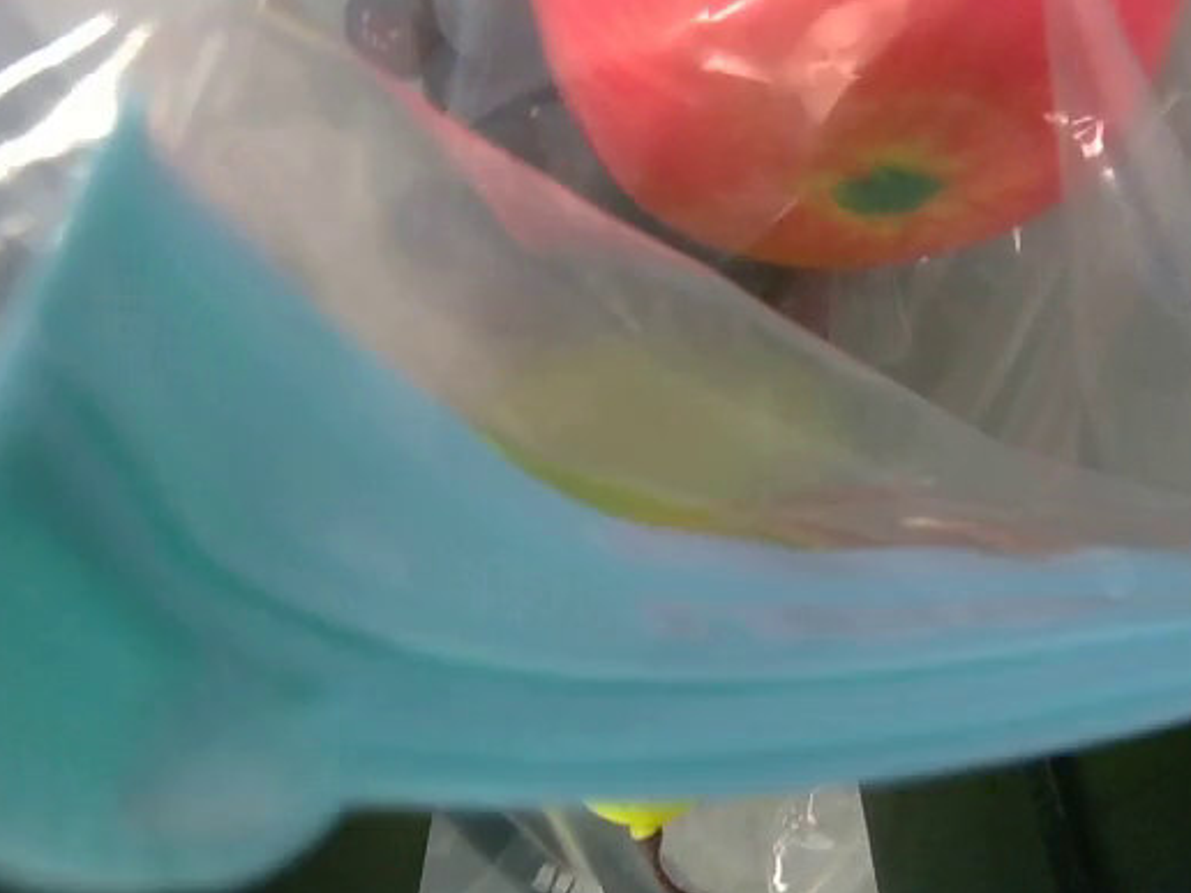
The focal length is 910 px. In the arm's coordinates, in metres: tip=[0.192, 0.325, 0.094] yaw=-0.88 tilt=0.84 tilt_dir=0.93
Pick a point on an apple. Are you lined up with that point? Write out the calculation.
Apple: at (857, 3)
Where the gripper would land if it went straight down: (734, 421)
Offset right in the image ~ 0.032 m
Offset up in the image ~ 0.071 m
Image right, in the arm's axes = (cos(yaw), sin(yaw)) = (cos(-0.88), sin(-0.88)) = (0.637, -0.771)
Image up, in the arm's axes = (-sin(yaw), cos(yaw)) = (0.771, 0.637)
Move = offset right * image right + offset up * image up = 0.032 * (0.637, -0.771) + 0.071 * (0.771, 0.637) = (0.075, 0.021) m
Target = tip + move = (0.192, 0.325) + (0.075, 0.021) = (0.267, 0.346) m
Length of the move = sqrt(0.075**2 + 0.021**2) = 0.078 m
Lined up (within 0.02 m)? 0.078 >= 0.02, so no
